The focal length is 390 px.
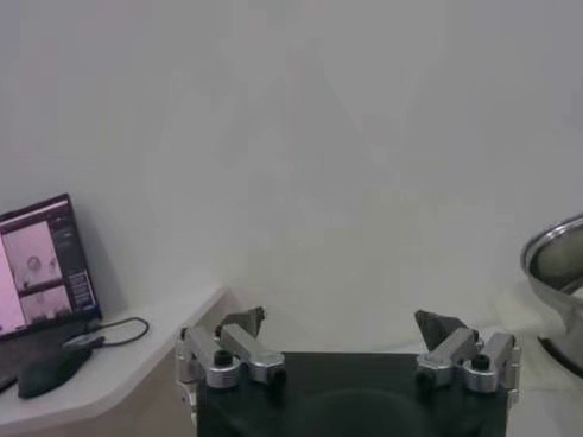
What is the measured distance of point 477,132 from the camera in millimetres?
635

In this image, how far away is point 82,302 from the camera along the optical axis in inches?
30.61

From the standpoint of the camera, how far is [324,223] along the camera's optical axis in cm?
72.0

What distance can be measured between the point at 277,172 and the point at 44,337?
1.734 feet

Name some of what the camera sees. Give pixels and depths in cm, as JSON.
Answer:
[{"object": "laptop", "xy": [10, 278], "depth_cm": 81.4}, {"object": "mouse", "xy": [55, 368], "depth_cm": 52.1}]

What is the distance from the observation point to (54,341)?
72.5 cm

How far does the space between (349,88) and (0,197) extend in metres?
0.739

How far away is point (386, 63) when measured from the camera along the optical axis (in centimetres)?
65.1

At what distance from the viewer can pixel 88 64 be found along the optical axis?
76.8cm

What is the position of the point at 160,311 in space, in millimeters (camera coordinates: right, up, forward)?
(-232, -167, 719)

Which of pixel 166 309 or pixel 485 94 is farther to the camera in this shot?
pixel 166 309

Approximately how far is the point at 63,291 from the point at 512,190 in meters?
0.848

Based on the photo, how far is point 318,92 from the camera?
0.684m

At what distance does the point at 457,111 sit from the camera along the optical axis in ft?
2.088

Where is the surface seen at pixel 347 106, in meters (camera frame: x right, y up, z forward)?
(0.098, 0.194, 0.677)

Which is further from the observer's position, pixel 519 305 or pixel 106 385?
pixel 106 385

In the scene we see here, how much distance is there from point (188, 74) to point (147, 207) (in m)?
0.263
